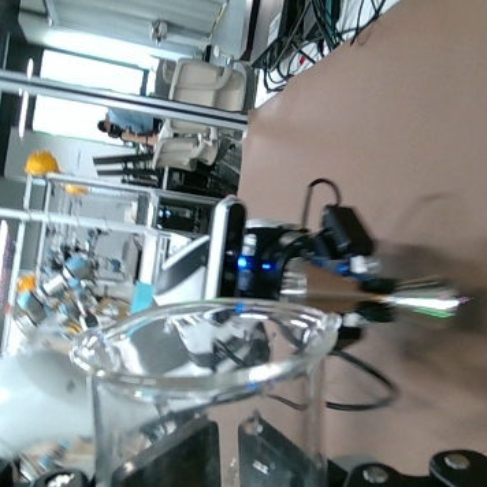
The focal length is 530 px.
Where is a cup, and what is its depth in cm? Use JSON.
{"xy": [205, 387], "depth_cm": 9.0}
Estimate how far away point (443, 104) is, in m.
0.54
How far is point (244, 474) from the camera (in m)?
0.09
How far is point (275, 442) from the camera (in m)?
0.10
